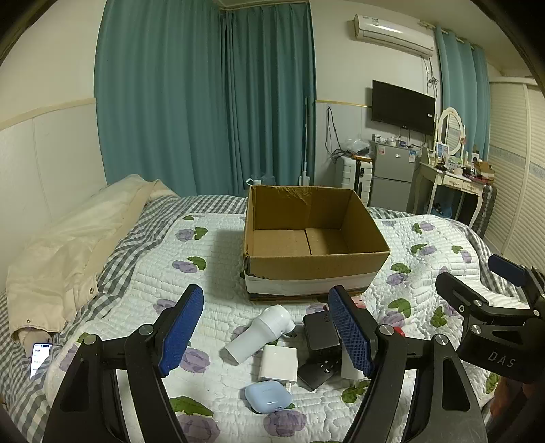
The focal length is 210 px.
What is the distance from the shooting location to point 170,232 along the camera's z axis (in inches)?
17.27

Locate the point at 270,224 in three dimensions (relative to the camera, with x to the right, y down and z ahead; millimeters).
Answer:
(12, -20, 441)

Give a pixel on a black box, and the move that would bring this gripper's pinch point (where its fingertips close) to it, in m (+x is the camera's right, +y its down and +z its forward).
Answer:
[318,331], offset (0.071, 0.093, 0.116)

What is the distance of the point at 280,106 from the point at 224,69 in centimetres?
72.8

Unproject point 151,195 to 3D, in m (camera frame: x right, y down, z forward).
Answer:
(-0.387, -0.129, 0.635)

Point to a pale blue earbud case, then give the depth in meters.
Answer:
[268,396], 0.179 meters

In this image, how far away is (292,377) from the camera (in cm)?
21.2

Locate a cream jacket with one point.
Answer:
(68, 244)

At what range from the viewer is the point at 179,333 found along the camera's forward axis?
8.0 cm

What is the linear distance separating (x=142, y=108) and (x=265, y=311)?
1.245 m

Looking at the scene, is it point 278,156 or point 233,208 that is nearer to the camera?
point 233,208

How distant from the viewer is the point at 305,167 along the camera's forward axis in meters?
2.079

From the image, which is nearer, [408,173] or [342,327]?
[342,327]

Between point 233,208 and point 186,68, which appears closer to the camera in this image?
point 233,208

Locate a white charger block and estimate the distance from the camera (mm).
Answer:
[278,363], 227 mm

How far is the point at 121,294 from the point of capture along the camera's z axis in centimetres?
26.8

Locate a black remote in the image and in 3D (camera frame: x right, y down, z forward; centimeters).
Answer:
(318, 371), at (7.0, 18.0, 22.4)

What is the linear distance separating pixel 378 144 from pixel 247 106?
1.341 metres

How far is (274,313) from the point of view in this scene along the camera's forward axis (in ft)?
0.860

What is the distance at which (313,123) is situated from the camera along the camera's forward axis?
1.824 metres

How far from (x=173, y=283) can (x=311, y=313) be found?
0.217 m

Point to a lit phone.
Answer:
[41, 357]

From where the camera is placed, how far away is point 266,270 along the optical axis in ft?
0.865
